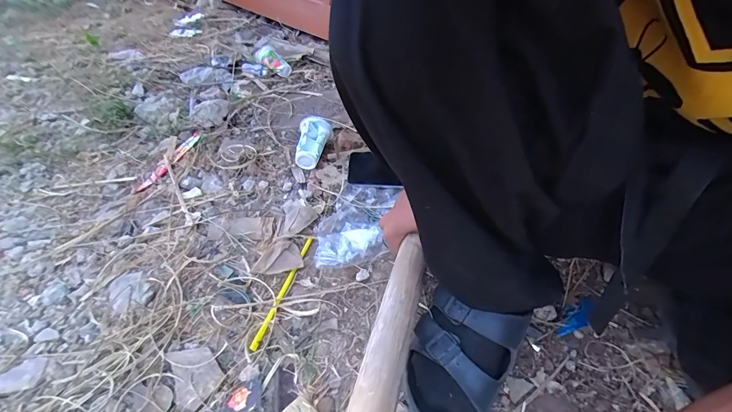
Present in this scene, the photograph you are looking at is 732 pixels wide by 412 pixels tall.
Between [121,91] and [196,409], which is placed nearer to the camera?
[196,409]

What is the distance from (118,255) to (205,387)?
288 mm

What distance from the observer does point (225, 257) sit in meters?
0.554

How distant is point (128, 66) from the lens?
1179mm

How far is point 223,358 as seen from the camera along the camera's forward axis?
43.4cm

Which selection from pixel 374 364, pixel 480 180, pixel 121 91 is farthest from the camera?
pixel 121 91

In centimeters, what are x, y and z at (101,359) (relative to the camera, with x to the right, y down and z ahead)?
(-30.7, 17.9, 41.5)

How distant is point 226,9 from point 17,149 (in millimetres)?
1281

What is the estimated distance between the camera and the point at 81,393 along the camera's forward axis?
388mm

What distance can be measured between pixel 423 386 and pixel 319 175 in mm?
432

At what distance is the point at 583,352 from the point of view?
425 mm

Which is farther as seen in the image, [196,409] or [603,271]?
[603,271]

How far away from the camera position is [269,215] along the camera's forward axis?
2.053 ft

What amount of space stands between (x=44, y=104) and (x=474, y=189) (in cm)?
127.1

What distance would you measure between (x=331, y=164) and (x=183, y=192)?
0.279 metres

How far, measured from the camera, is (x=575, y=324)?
1.432ft

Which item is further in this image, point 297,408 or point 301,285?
point 301,285

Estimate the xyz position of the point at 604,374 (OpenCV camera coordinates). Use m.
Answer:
(0.274, 0.193, 0.411)

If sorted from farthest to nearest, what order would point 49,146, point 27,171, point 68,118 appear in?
point 68,118 > point 49,146 > point 27,171

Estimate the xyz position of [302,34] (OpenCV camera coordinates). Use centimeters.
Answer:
(-23.5, -62.8, 131.5)

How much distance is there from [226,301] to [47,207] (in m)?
0.428

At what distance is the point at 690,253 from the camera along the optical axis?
1.018 feet

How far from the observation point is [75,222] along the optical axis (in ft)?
1.996
